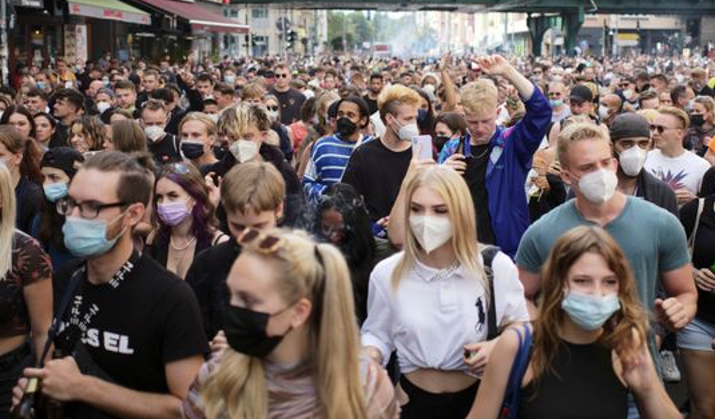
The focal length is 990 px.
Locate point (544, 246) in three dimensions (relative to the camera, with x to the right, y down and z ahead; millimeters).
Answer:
(859, 169, 4543)

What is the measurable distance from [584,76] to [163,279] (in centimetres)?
1477

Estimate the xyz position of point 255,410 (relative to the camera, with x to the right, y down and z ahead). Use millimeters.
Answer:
(-288, 571, 2808)

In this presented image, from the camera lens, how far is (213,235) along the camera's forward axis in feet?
17.1

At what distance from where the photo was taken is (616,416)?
3494 millimetres

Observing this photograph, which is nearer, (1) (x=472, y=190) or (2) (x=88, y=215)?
(2) (x=88, y=215)

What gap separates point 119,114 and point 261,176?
5.78m

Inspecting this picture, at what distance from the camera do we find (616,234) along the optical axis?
4.46 meters

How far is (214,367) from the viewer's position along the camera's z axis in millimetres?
2958

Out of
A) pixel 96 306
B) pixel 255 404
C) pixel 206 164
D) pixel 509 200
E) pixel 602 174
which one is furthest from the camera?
pixel 206 164

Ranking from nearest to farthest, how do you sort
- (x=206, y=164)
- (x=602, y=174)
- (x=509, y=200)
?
(x=602, y=174), (x=509, y=200), (x=206, y=164)

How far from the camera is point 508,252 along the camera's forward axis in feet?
20.0

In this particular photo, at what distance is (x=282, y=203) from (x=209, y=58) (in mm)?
43536

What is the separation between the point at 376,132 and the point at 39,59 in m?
21.2

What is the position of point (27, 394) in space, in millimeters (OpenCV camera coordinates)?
(-1106, 620, 3315)

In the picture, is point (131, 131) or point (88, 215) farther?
point (131, 131)

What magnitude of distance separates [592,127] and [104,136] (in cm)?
491

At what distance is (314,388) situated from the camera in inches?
113

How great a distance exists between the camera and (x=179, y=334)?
134 inches

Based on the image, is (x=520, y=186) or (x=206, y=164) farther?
(x=206, y=164)

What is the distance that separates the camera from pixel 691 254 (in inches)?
219

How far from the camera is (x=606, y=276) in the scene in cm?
353

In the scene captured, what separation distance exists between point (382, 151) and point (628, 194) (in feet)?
6.21
